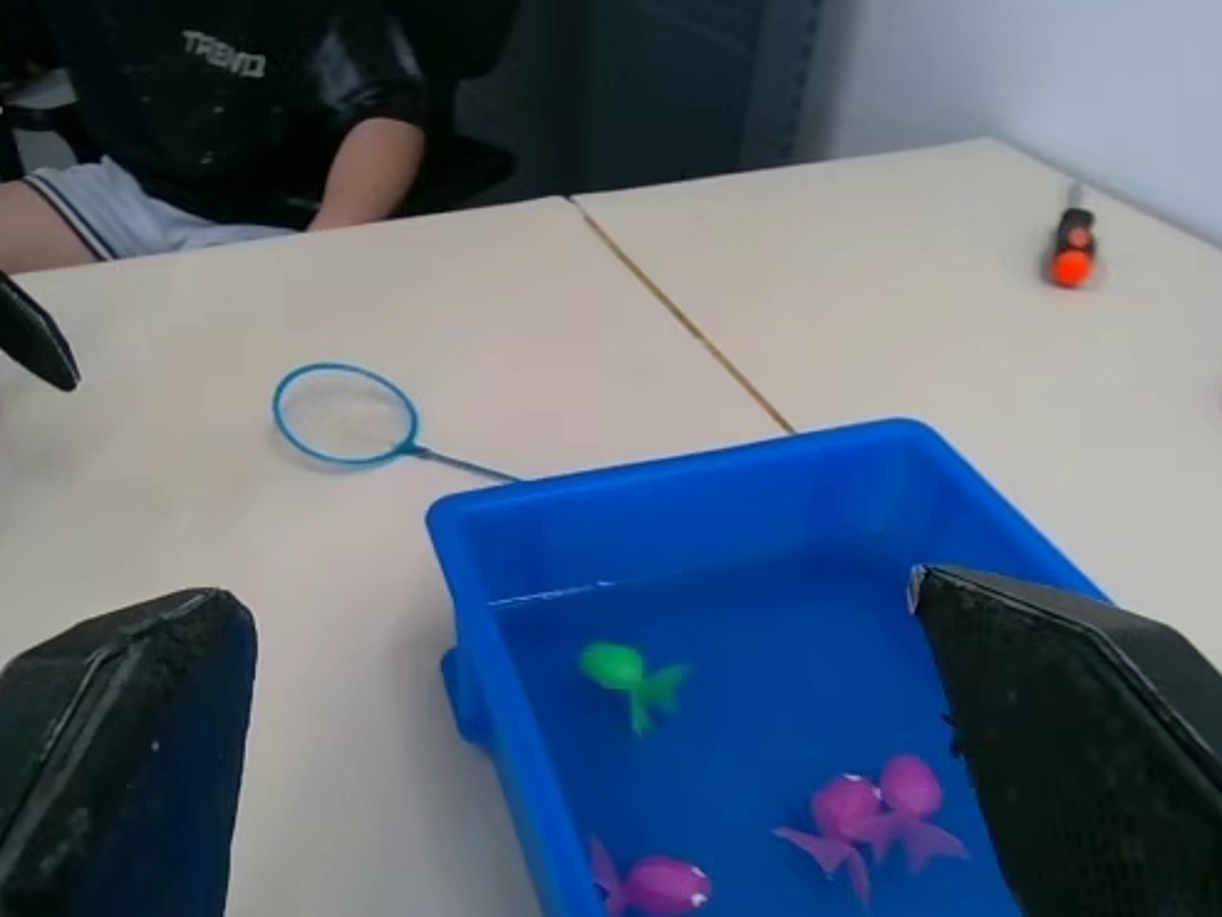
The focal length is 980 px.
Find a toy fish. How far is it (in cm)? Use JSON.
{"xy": [613, 665], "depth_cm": 32.9}
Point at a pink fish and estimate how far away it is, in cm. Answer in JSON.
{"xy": [851, 801], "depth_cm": 28.8}
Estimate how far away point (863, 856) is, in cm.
28.0
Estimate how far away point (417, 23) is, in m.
0.910
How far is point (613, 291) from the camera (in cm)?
58.3
